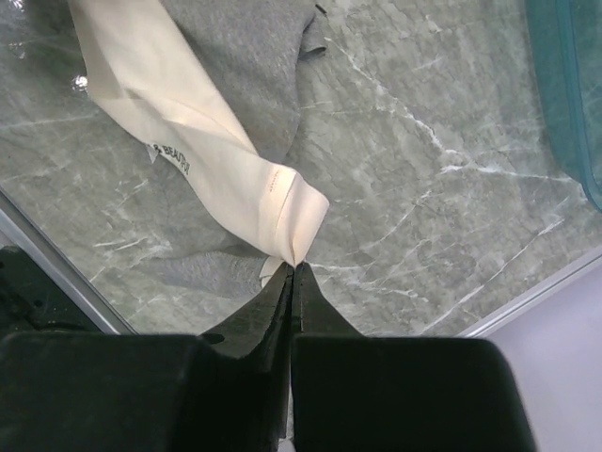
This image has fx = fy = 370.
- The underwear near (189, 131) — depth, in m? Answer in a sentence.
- The underwear near (189, 131) has a depth from the camera of 0.199 meters.
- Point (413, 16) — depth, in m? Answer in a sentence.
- Point (413, 16) has a depth from the camera of 0.296 meters.
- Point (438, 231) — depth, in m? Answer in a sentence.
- Point (438, 231) has a depth from the camera of 0.363 meters.
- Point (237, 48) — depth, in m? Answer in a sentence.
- Point (237, 48) has a depth from the camera of 0.265 meters.
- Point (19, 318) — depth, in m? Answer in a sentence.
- Point (19, 318) has a depth from the camera of 0.297 meters.
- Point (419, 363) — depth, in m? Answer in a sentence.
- Point (419, 363) has a depth from the camera of 0.032 meters.
